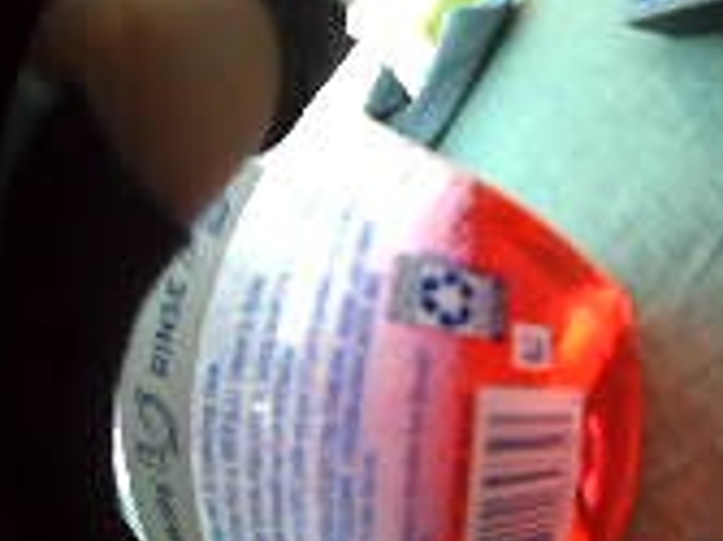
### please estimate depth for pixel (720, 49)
Maybe 40 millimetres.

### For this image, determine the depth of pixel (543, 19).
About 158 millimetres.

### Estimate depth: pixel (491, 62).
Depth: 223 millimetres.

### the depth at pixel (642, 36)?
About 70 millimetres.

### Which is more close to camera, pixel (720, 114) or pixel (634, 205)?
Pixel (720, 114), it seems.

